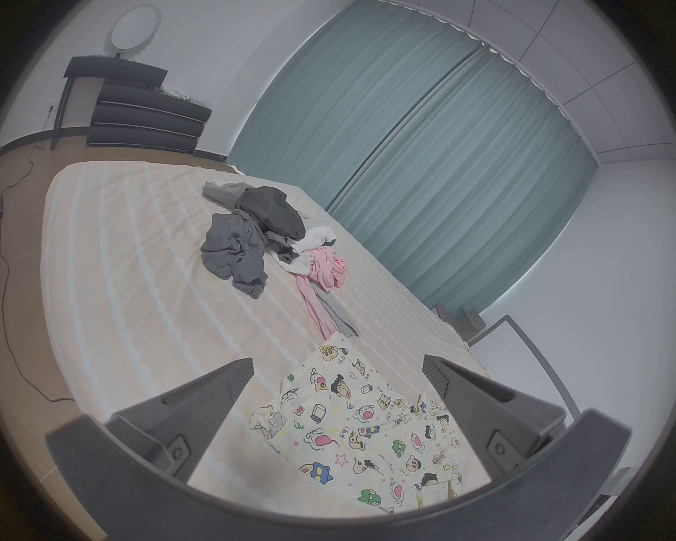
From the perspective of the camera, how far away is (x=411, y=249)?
1511 millimetres

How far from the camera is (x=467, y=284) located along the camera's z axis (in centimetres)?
148.3

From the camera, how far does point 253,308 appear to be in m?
0.38

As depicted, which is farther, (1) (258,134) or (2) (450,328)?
(1) (258,134)

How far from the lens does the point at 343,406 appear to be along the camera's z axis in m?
0.33

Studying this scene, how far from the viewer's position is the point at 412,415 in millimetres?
397

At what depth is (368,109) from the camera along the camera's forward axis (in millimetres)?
1270

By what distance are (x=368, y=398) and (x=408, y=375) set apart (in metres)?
0.25

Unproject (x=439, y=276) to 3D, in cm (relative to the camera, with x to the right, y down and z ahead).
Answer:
(91.1, 5.3, 149.9)

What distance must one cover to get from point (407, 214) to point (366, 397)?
141.2cm

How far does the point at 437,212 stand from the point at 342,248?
93.6 cm

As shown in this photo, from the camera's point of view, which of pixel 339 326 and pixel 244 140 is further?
pixel 244 140

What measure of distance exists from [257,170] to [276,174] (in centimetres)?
29.2

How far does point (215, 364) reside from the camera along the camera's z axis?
24.2 centimetres

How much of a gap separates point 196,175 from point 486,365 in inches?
78.93

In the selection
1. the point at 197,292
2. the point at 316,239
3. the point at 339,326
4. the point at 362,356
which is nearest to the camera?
the point at 197,292

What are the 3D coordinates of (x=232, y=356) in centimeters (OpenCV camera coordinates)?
(-18.3, 15.0, 27.1)

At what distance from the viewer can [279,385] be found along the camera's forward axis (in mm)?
288

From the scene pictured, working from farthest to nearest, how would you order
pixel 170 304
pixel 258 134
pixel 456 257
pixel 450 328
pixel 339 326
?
pixel 258 134, pixel 456 257, pixel 450 328, pixel 339 326, pixel 170 304

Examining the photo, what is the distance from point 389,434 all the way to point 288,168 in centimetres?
203.0

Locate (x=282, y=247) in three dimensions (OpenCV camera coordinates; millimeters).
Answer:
(-177, -74, 568)

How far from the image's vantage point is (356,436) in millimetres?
277

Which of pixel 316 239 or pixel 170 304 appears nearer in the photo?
pixel 170 304
